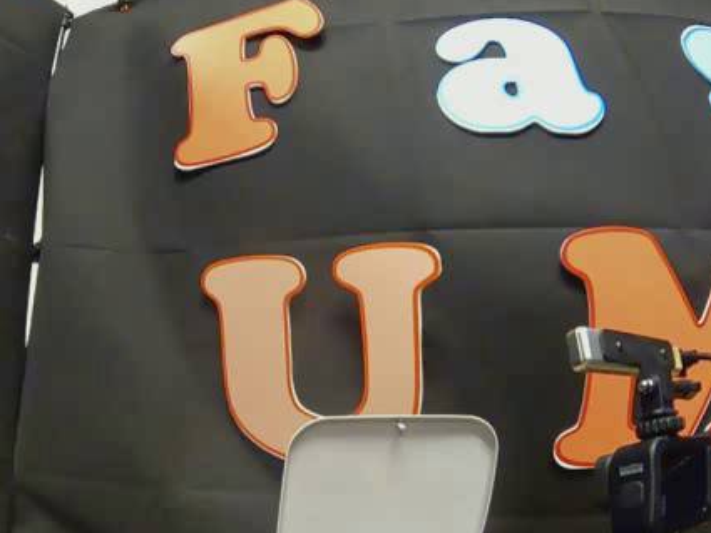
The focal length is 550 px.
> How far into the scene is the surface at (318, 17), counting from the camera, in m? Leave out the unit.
0.875
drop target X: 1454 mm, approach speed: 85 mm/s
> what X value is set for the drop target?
1454 mm
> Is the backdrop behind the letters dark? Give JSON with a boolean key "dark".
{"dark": true}
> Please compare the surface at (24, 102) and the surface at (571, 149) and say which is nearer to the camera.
surface at (571, 149)
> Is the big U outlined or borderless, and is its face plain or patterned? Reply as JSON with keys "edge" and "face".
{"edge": "outlined", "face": "plain"}
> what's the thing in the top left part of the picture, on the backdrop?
an orange letter F
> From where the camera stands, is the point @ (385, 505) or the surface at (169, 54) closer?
point @ (385, 505)
